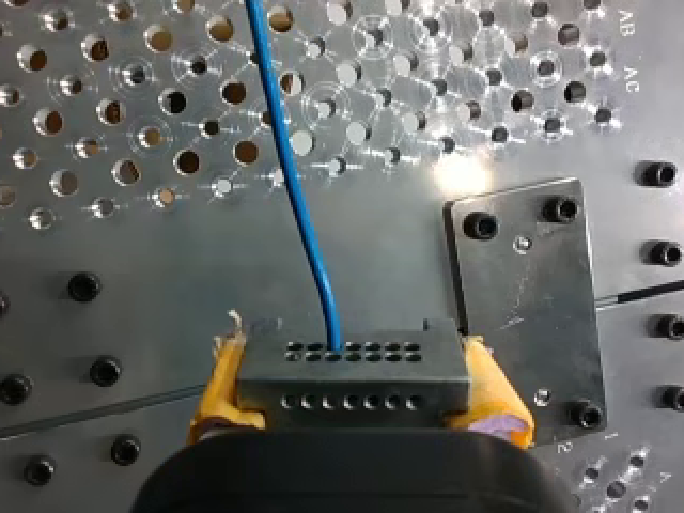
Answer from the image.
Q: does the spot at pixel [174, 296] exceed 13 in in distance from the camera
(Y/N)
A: N.
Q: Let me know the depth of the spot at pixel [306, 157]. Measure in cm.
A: 22 cm.
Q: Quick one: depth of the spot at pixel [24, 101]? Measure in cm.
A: 21 cm.
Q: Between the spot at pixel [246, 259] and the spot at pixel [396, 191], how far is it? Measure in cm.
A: 6 cm.
